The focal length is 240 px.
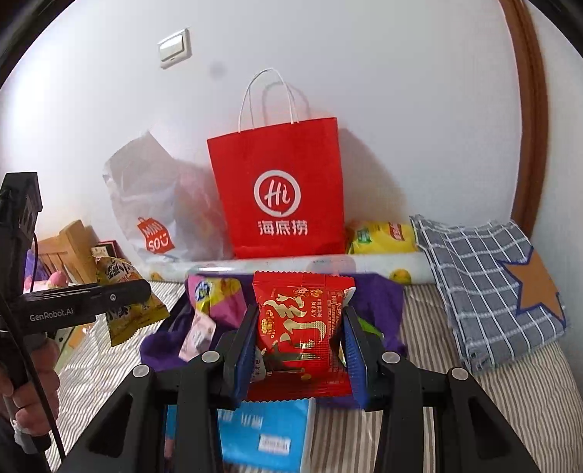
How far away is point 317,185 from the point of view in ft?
1.236

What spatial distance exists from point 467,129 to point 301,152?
1.187 ft

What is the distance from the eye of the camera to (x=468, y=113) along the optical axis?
338 mm

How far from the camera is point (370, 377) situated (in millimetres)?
63

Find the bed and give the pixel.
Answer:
(527,394)

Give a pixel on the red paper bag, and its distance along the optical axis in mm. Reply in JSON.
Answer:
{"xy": [280, 191], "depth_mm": 398}

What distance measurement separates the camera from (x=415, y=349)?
25.6cm

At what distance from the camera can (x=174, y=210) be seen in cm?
41.9

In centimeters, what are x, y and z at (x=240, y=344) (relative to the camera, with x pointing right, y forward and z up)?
(-1.9, 8.0, -3.9)

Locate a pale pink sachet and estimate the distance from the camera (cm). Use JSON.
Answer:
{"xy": [197, 335], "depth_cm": 29.0}

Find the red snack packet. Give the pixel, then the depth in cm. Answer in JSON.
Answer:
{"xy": [302, 333], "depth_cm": 9.8}

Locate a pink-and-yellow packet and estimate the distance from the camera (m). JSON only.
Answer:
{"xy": [215, 298], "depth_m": 0.325}

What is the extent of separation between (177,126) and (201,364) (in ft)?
1.833

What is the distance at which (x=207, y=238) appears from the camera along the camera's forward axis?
1.557ft

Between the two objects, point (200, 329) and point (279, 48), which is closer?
point (200, 329)

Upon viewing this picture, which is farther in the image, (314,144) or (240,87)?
(240,87)

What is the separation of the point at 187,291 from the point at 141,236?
20.9cm

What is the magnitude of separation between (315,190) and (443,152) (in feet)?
0.964

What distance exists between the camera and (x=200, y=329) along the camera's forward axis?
0.296m

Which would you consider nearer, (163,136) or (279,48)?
(279,48)

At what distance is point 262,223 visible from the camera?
43.9cm

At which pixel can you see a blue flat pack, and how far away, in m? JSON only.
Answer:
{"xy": [265, 433], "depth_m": 0.145}

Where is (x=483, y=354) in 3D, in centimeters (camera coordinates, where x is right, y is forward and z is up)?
(23.4, 19.0, -14.0)
